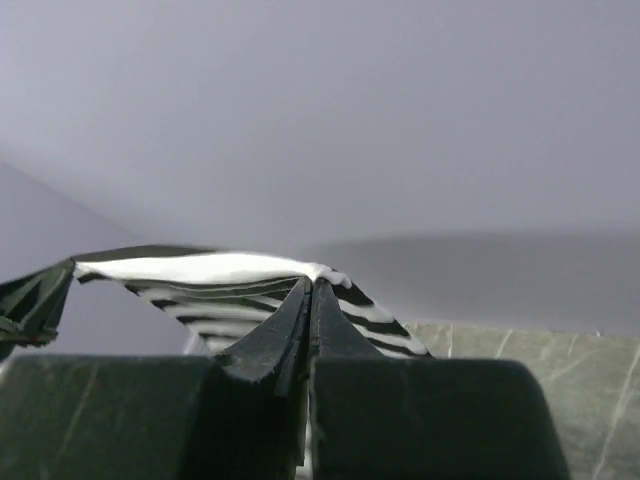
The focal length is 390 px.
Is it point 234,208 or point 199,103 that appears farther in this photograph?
point 234,208

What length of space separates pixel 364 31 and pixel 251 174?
0.767 ft

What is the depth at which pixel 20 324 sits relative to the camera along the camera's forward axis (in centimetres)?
39.6

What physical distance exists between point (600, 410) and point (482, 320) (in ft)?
0.58

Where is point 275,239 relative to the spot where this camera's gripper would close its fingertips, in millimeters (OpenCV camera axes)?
(-73, -16, 438)

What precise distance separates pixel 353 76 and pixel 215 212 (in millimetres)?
362

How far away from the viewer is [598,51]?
20.2 centimetres

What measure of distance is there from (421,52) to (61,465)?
25.7 cm

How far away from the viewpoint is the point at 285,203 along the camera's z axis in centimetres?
47.2

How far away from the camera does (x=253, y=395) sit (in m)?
0.05

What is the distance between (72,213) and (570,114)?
859 millimetres

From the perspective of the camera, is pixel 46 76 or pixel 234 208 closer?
pixel 46 76

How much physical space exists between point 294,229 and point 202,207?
150 mm

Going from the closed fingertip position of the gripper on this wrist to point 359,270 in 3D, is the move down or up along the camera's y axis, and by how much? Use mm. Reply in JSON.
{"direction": "down", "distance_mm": 29}

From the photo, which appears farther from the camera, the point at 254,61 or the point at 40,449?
the point at 254,61

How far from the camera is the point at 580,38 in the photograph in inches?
7.87

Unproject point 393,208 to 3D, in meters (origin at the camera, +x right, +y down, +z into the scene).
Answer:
(0.066, -0.030, 0.400)

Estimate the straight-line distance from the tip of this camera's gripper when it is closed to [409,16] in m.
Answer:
0.17

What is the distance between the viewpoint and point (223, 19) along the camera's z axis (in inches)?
10.54

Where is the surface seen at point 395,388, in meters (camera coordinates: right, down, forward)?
(0.006, 0.012, 0.032)

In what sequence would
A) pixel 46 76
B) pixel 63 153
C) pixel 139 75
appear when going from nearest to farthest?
pixel 139 75 < pixel 46 76 < pixel 63 153

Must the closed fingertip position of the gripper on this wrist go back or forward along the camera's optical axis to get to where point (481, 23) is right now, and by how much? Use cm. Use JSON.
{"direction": "forward", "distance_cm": 6.1}

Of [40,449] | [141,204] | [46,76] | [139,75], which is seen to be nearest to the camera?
[40,449]

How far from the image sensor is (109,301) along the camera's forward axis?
82.3 centimetres

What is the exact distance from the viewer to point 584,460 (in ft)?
1.40

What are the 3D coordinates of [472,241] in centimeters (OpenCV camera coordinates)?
(14.9, 0.3, 40.4)

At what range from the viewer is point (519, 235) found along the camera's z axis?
1.207ft
